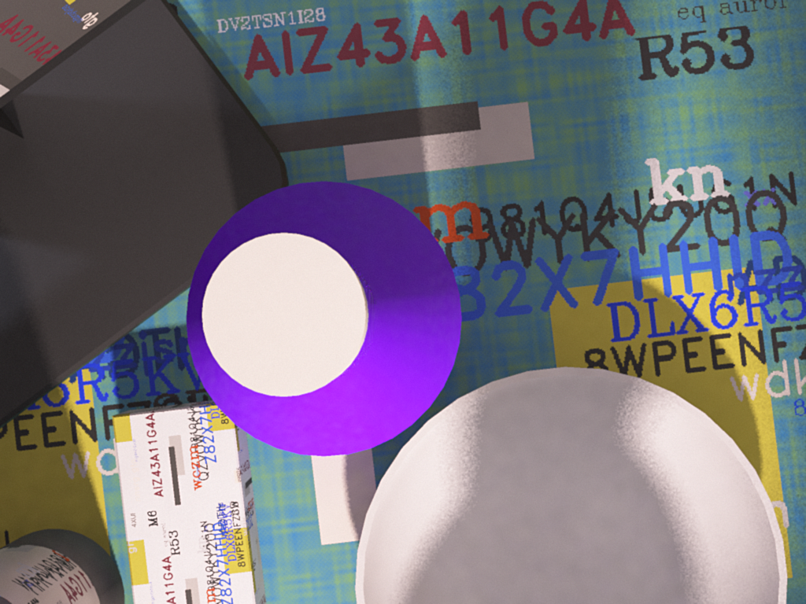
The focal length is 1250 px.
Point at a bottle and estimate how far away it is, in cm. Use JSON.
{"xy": [319, 318], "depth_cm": 22.8}
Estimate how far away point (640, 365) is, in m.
0.529
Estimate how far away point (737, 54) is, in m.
0.532
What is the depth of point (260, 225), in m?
0.321
